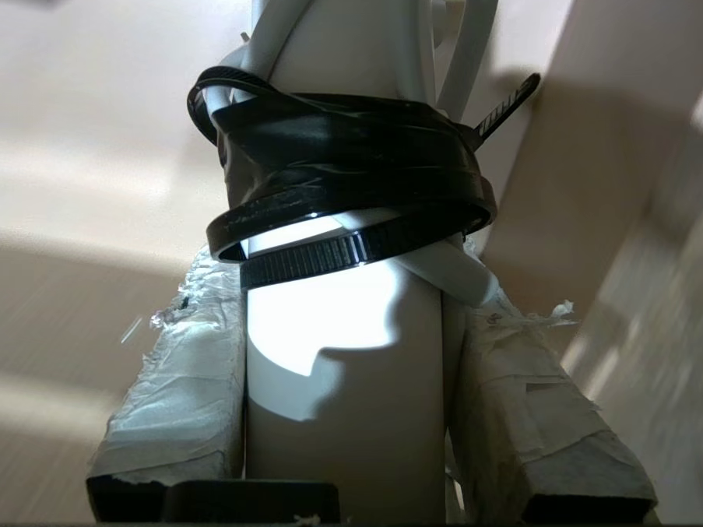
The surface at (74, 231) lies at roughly 29.2 centimeters from the camera.
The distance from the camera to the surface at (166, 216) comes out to 28.4 centimeters.
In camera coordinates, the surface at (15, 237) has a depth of 29.6 centimeters.
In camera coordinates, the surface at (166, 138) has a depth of 26.3 centimeters.
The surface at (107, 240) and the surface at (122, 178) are 4.4 centimeters apart.
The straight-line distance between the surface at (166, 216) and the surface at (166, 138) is 4.5 centimeters.
